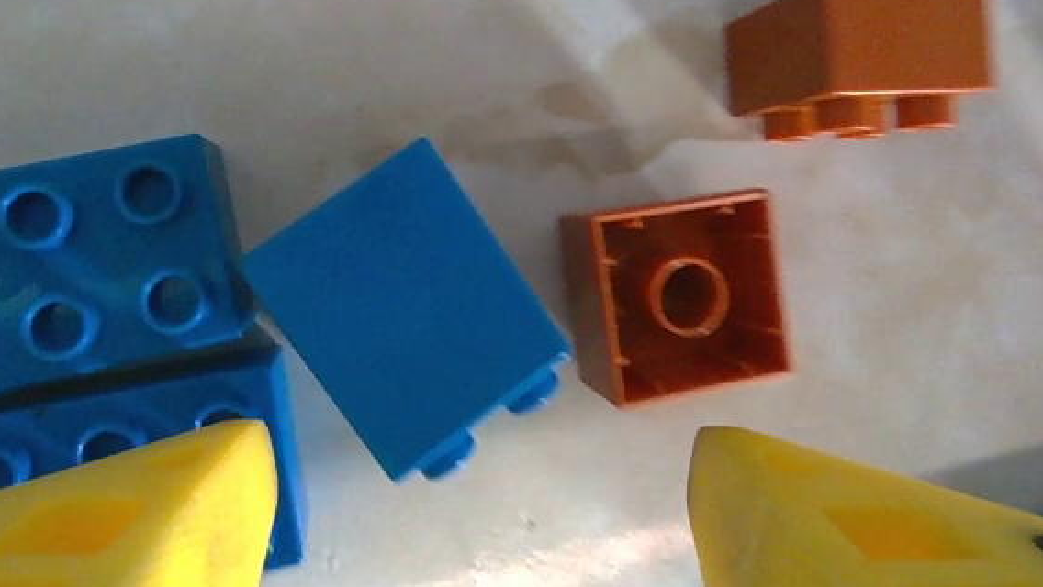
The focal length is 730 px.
If a loop walks image rows from top to bottom, which of the blue brick at (4, 444) or the blue lego at (392, 288) does it hit first?
a) the blue brick
b) the blue lego
-> b)
To blur out the blue brick at (4, 444) for privacy, which half of the image should I blur, right or left?
a) right
b) left
-> b)
Picture this frame reflected across its vertical center line. On which side of the blue brick at (4, 444), right or left, does the blue lego at (392, 288) land?
a) left
b) right
-> a)
